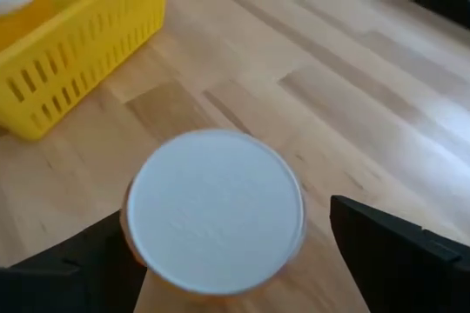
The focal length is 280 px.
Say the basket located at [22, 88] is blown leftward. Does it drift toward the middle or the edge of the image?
The edge

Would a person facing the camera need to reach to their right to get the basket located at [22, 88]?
Yes

